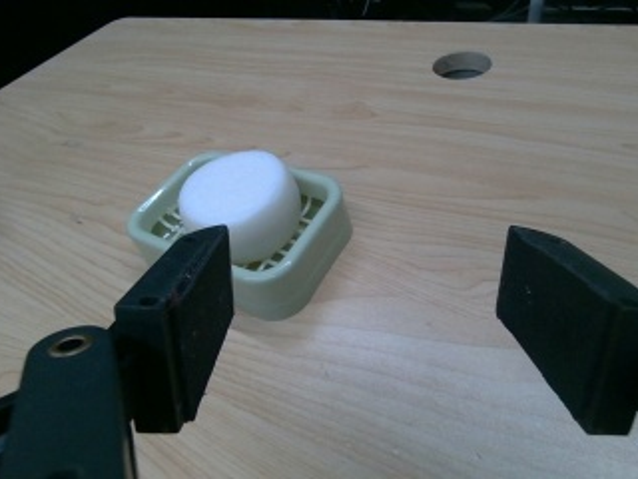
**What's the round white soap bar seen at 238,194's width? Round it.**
6 cm.

